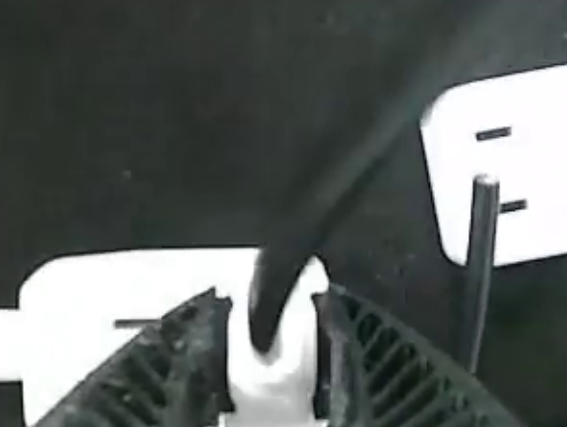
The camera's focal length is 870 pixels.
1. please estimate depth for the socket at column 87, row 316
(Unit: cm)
14.3 cm, roughly.
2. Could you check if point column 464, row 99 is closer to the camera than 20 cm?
yes
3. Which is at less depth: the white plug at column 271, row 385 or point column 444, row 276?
The white plug at column 271, row 385 is closer to the camera.
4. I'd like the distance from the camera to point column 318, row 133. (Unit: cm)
15.8 cm.
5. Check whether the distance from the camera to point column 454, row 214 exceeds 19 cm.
no
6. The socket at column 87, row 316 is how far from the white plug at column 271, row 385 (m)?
Around 0.037 m, point to point.
